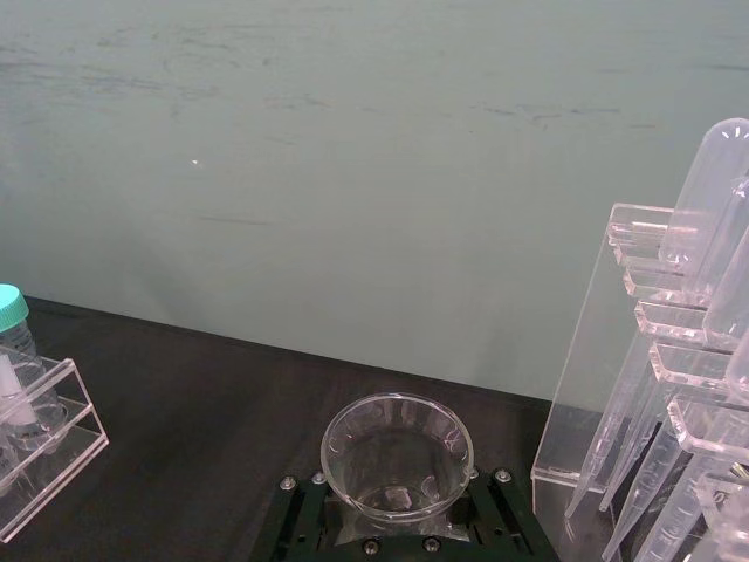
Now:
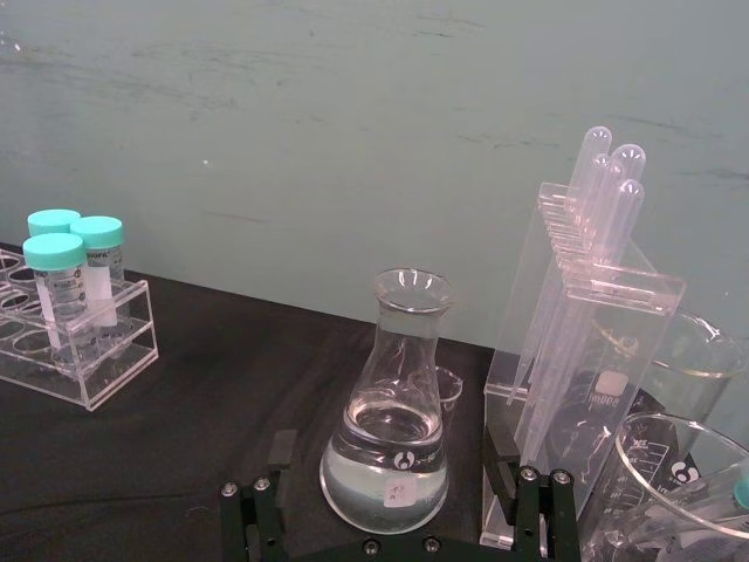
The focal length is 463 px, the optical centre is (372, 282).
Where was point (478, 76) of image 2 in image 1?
[509, 30]
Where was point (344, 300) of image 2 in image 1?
[365, 307]
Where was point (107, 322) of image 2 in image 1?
[22, 420]
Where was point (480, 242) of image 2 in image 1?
[521, 238]
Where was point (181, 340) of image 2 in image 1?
[142, 413]
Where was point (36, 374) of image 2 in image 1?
out of view
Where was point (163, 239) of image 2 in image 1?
[163, 249]
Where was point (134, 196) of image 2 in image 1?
[126, 204]
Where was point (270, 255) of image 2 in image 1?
[279, 262]
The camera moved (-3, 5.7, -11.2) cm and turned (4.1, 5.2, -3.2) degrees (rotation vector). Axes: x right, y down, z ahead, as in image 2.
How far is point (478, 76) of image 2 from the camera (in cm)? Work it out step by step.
Same point in image 1: (509, 30)
Lens distortion: small
Corrected for the turn = (509, 30) rotated by (-4.1, -5.2, 3.2) degrees = (473, 83)
Shift in y = 83 − 76 = 7 px, too small to triangulate
Depth ≈ 60.7 cm
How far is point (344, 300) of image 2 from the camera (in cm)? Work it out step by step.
Same point in image 1: (365, 307)
Lens distortion: small
Corrected for the turn = (365, 307) rotated by (-4.1, -5.2, 3.2) degrees = (320, 339)
Shift in y = 339 − 300 = 39 px
Pixels from centre = 339 − 282 = 57 px
Depth = (focal length × move down − pixels from centre × move ahead) ÷ shift = (463 × 5.7 − 57 × (-11.2)) ÷ 39 = (2639.1 − (-638.4)) ÷ 39 = 3277.5 ÷ 39 = 84.0 cm
